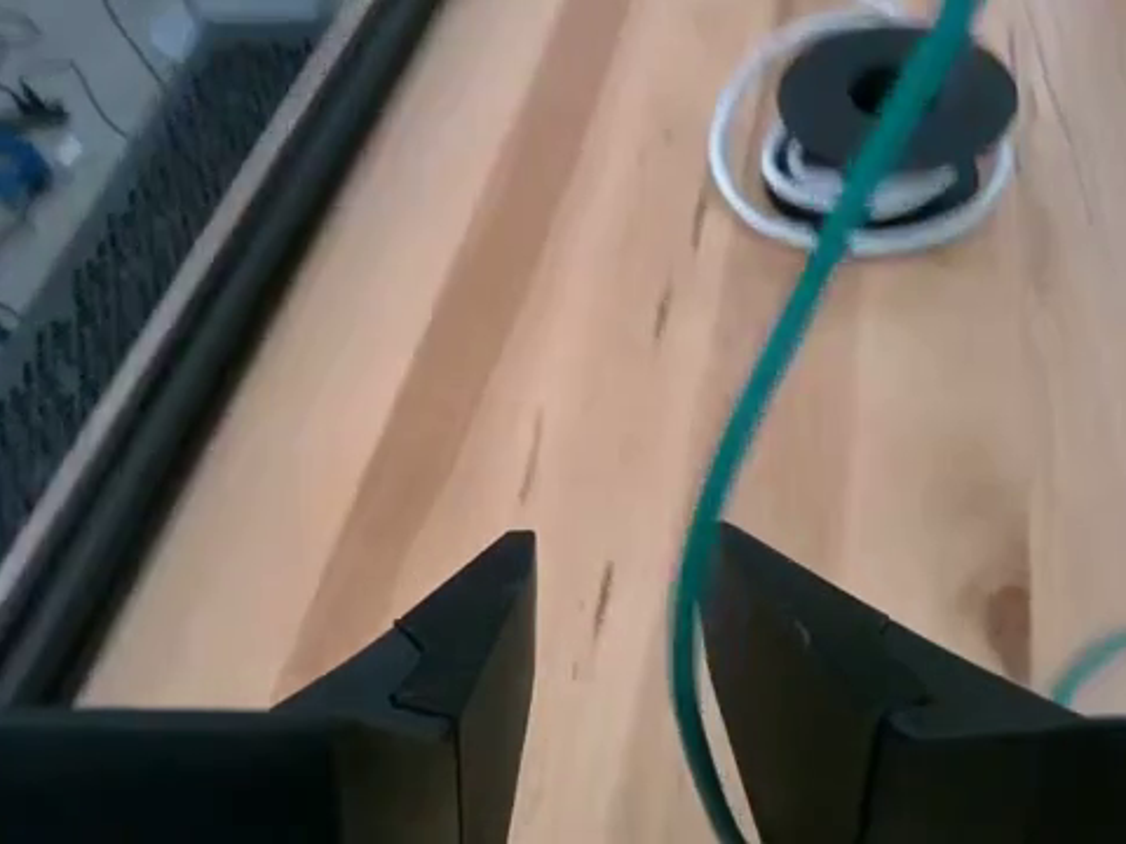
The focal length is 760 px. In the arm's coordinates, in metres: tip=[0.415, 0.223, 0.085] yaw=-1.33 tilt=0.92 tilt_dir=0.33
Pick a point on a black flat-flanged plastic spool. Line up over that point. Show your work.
Black flat-flanged plastic spool: at (845, 69)
Spot straight below the gripper: (644, 697)
Offset right in the picture ≈ 0.073 m
Offset up in the picture ≈ 0.173 m
Picture right, in the arm's axes = (cos(yaw), sin(yaw)) = (cos(-1.33), sin(-1.33)) = (0.238, -0.971)
Picture up, in the arm's axes = (-sin(yaw), cos(yaw)) = (0.971, 0.238)
Move = offset right × picture right + offset up × picture up = 0.073 × (0.238, -0.971) + 0.173 × (0.971, 0.238) = (0.185, -0.030) m
Target = tip + move = (0.415, 0.223) + (0.185, -0.030) = (0.600, 0.193) m
Length of the move = √(0.185² + (-0.030)²) = 0.187 m
Lined up before the move (within 0.02 m)? 0.187 ≥ 0.02, so no
